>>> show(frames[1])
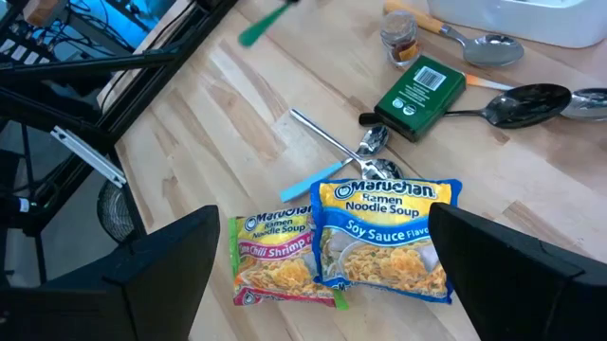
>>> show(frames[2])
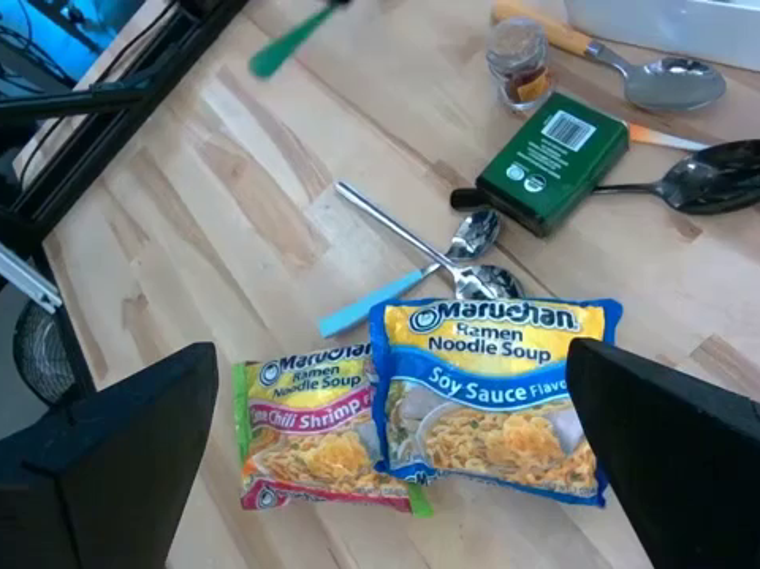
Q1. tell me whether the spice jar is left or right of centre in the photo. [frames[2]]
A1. right

